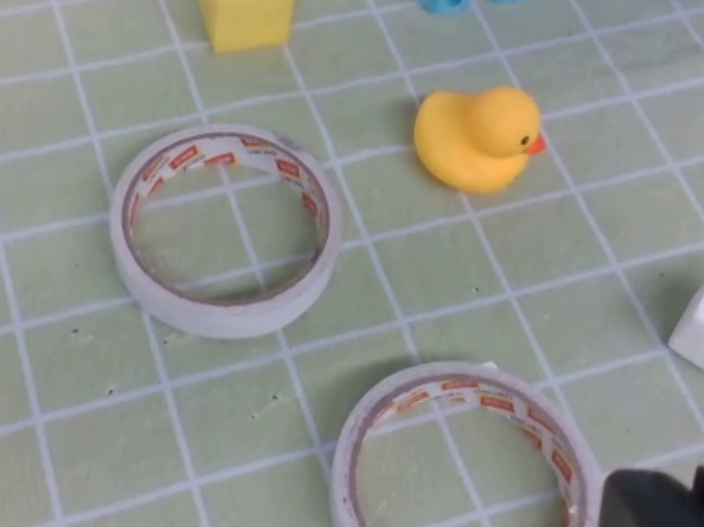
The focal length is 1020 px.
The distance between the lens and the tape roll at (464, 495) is 41 centimeters.
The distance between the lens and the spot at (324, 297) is 45 centimeters.
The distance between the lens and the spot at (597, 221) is 49 centimeters.
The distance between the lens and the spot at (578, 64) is 55 centimeters.
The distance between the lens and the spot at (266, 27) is 52 centimeters.
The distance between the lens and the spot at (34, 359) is 42 centimeters.
